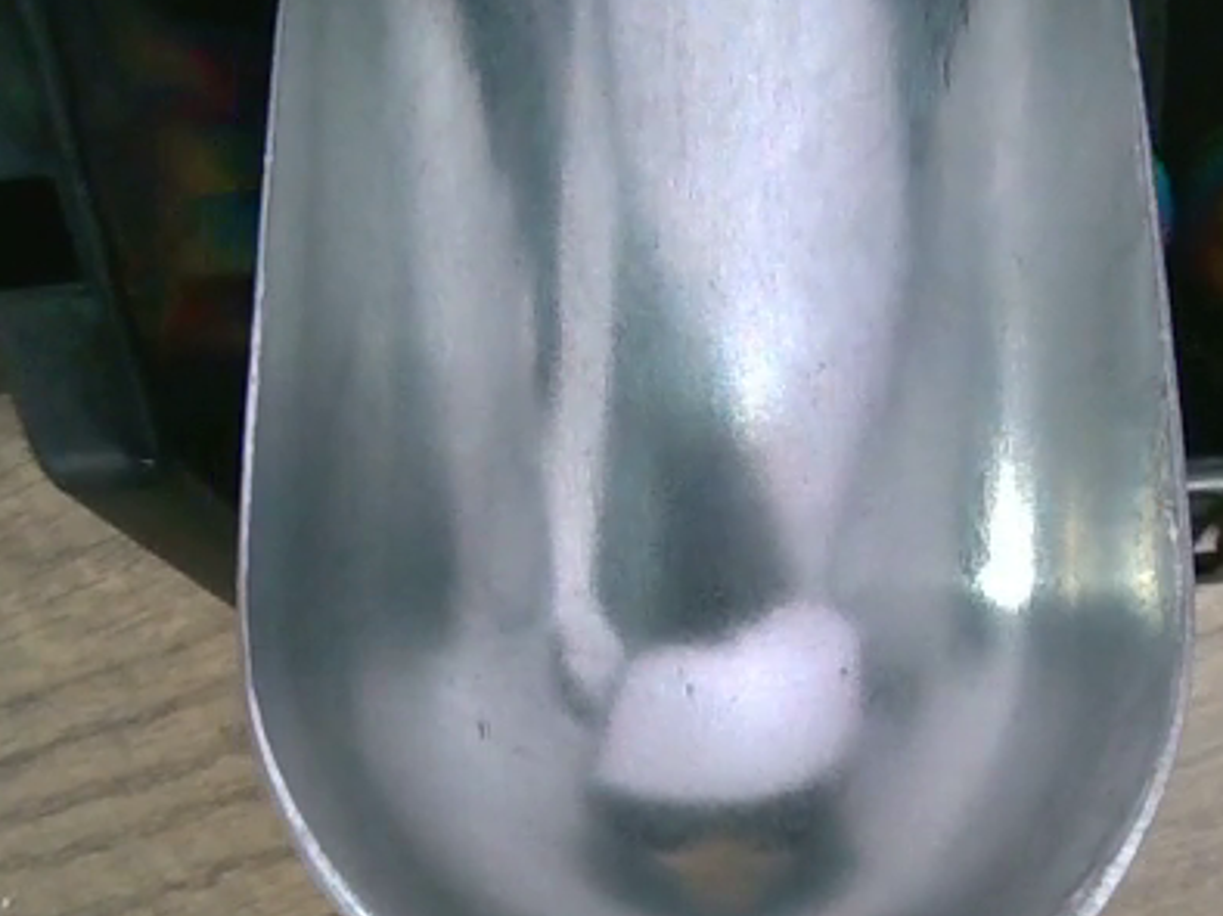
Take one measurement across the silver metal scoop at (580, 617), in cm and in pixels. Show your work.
Real size: about 6.1 cm
Edge pixels: (243, 617), (1187, 617)
Apparent size = 1187 - 243 = 944 px
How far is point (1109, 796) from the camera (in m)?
0.076
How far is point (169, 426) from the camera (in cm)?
8.7
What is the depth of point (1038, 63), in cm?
8.8
